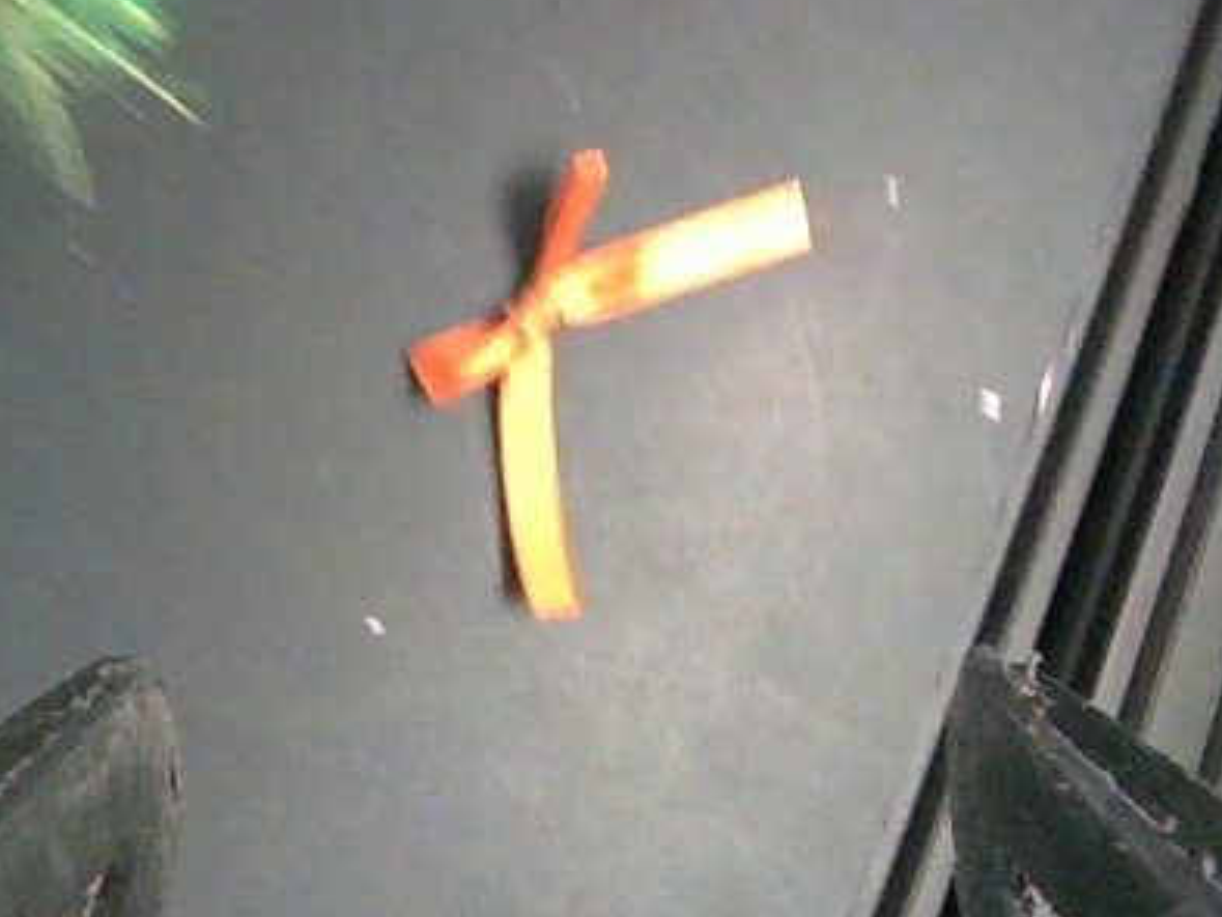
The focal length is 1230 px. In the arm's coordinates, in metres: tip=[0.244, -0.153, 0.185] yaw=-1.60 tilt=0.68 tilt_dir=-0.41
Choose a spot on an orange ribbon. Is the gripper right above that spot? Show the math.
Orange ribbon: pixel (750, 234)
Spot straight below the gripper: (333, 599)
Error right in the image ≈ 0.101 m
Error up in the image ≈ 0.090 m
Image right, in the arm's axes = (cos(yaw), sin(yaw)) = (cos(-1.60), sin(-1.60)) = (-0.029, -1.000)
Image up, in the arm's axes = (-sin(yaw), cos(yaw)) = (1.000, -0.029)
Move = error right × image right + error up × image up = 0.101 × (-0.029, -1.000) + 0.090 × (1.000, -0.029) = (0.087, -0.104) m
Target = tip + move = (0.244, -0.153) + (0.087, -0.104) = (0.331, -0.257) m
Distance to move = √(0.087² + (-0.104)²) = 0.136 m
Lined up (within 0.02 m)? 0.136 ≥ 0.02, so no
